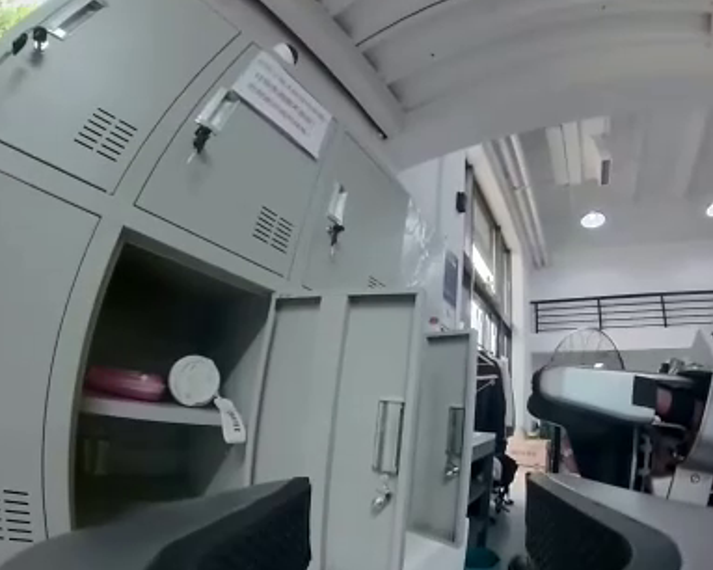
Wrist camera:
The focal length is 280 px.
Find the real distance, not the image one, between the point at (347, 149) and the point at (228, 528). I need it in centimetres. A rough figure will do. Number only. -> 74
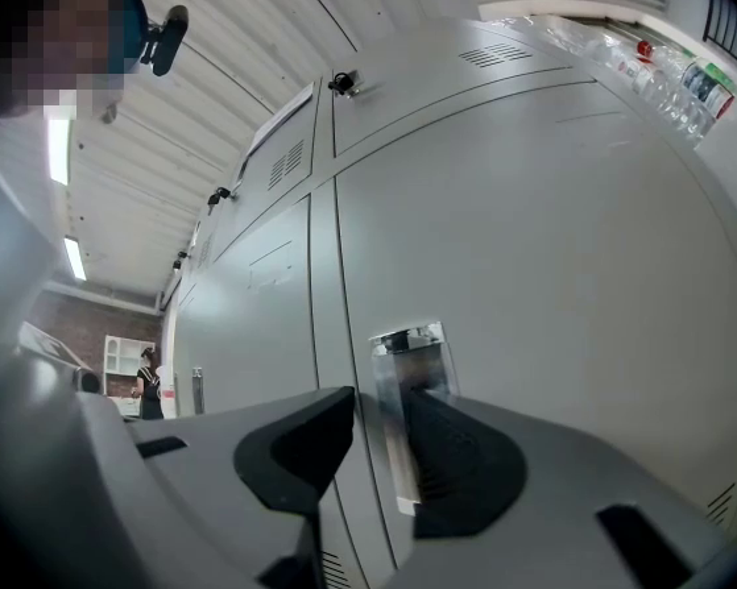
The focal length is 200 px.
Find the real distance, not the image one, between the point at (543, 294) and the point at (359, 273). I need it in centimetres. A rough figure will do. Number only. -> 10
